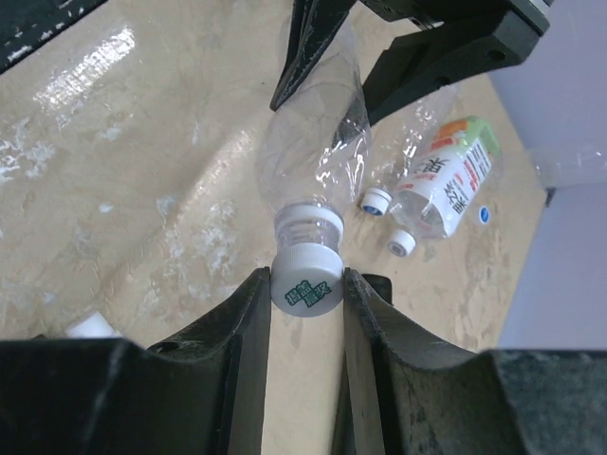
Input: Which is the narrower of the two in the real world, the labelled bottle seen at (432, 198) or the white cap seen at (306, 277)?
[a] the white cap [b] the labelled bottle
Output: a
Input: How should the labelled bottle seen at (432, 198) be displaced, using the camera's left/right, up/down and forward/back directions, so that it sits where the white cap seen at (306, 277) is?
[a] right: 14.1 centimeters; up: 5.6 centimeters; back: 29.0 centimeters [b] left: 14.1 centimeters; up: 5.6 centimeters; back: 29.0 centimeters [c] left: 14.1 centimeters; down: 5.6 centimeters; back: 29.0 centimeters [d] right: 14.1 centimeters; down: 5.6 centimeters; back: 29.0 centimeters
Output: c
